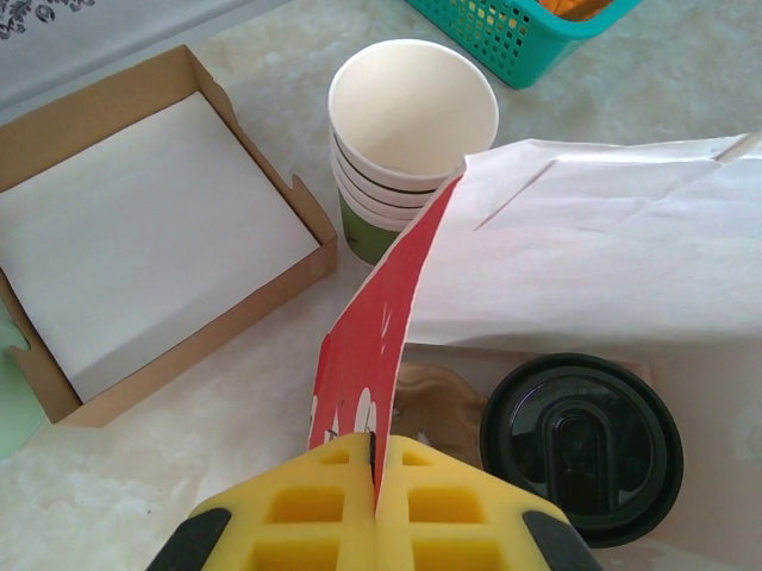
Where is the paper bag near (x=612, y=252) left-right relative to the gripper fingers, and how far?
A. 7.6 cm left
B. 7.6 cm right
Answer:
B
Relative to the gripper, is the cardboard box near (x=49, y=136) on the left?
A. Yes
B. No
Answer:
A
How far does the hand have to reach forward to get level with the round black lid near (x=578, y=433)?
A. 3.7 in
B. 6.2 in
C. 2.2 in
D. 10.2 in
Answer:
A
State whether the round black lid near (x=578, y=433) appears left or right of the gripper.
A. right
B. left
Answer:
A
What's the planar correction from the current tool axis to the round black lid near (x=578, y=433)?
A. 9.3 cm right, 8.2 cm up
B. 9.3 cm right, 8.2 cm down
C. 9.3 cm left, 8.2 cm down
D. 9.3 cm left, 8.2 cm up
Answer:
B
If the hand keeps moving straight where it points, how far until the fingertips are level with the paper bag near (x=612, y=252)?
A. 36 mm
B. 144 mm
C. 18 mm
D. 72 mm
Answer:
D
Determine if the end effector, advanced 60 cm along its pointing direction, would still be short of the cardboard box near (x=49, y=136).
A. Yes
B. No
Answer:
B
